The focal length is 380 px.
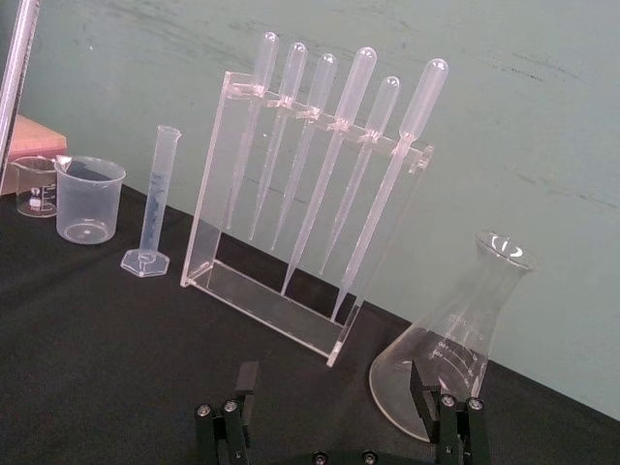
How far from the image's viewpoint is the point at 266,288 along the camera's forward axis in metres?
0.373

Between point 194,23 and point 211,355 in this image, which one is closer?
point 211,355

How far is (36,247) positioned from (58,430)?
0.609 feet

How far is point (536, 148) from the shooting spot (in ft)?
1.762

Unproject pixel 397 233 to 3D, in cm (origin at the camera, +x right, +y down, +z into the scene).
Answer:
(14.1, -0.8, 64.4)

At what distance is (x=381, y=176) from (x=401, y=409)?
15.96 inches

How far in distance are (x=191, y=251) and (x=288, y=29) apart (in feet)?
1.475

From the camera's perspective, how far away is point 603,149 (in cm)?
51.0

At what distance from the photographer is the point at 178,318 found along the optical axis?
1.021 feet

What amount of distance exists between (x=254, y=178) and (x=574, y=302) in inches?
22.47

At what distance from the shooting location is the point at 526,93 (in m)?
0.524

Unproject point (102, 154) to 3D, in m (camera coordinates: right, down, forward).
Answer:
(-0.460, -0.183, 0.823)

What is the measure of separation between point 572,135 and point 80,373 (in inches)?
24.35

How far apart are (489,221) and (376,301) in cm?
23.9

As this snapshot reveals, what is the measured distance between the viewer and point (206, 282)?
35.4cm

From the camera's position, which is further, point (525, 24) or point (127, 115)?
point (127, 115)

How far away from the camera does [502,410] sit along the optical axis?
337 mm

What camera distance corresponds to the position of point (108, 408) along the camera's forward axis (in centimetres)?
22.9

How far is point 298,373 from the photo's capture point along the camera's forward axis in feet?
0.984

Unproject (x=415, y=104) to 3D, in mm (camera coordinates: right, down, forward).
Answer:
(65, -87, 245)

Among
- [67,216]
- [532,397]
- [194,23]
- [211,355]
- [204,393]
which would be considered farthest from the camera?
[194,23]

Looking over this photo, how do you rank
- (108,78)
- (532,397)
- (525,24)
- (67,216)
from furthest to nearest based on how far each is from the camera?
(108,78) > (525,24) > (532,397) > (67,216)

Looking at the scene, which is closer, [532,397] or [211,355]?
[211,355]
